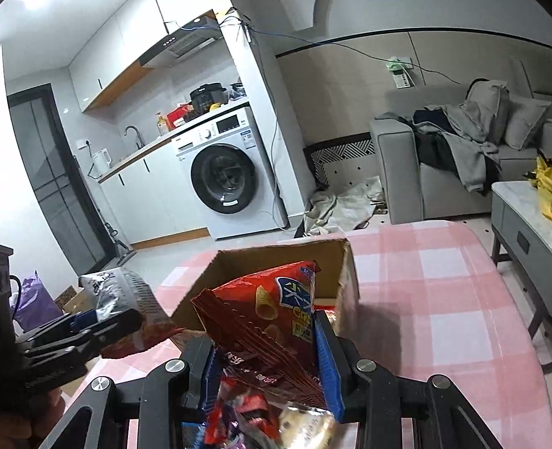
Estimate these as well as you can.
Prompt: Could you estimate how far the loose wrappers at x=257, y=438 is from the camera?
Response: 0.158 m

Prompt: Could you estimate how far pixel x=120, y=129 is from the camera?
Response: 2.543 m

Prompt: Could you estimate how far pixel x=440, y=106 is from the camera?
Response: 1.343 m

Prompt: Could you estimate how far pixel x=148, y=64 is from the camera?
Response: 1.798 m

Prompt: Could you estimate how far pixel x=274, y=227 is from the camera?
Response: 1.830 m

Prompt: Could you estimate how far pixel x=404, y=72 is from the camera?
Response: 1.580 m

